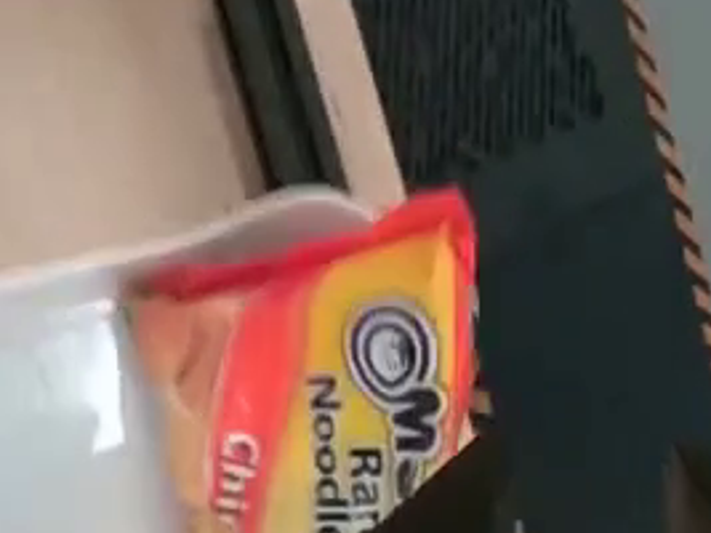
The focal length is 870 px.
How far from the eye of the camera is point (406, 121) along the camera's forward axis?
60.9cm

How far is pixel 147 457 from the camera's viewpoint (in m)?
0.256

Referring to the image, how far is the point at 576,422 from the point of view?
1.216 m

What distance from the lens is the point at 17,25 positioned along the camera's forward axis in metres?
0.269

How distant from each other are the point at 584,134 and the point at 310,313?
51.7 cm

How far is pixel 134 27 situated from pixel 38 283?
99mm

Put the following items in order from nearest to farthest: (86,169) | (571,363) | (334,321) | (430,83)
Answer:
(334,321)
(86,169)
(430,83)
(571,363)

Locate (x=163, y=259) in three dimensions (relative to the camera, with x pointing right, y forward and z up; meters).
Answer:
(-0.046, 0.223, 0.001)

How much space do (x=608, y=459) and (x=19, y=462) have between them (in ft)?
3.656

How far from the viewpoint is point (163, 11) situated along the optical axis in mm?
283

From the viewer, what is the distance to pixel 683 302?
132.2 centimetres

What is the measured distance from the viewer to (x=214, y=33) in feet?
0.942

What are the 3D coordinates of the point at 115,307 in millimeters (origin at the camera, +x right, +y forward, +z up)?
(-64, 251, -12)

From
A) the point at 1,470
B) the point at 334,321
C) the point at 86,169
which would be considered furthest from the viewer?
the point at 86,169

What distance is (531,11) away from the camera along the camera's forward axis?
2.155 feet

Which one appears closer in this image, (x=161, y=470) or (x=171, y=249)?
(x=171, y=249)

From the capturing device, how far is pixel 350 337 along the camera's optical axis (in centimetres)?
18.5

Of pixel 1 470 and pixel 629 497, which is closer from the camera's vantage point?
pixel 1 470

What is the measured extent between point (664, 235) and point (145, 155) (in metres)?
1.192

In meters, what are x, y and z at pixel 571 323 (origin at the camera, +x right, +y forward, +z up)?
(0.320, 1.233, -0.084)

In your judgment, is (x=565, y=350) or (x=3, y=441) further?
(x=565, y=350)

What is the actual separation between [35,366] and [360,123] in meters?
0.121

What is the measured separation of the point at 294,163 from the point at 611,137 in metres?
0.459
